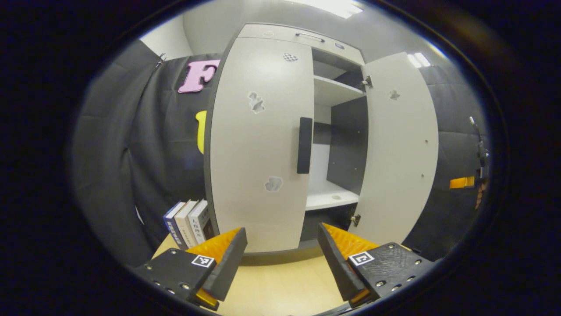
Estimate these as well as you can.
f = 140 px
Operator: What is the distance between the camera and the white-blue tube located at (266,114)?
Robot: I don't see any white-blue tube in this image.
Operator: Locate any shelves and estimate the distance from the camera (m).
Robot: (331,199), 0.459 meters
